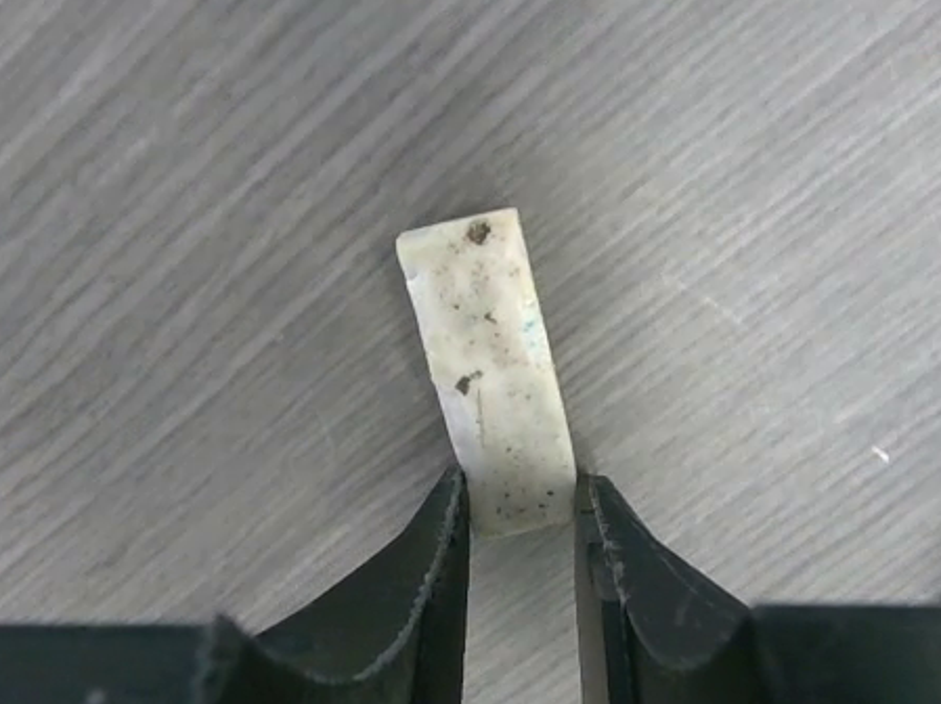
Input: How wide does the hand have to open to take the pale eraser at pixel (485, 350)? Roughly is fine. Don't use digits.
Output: two centimetres
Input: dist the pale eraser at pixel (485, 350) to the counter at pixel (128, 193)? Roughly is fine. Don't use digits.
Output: seven centimetres
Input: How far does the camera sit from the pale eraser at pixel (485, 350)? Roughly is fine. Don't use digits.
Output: fourteen centimetres
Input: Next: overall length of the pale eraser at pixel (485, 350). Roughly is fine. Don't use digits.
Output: six centimetres
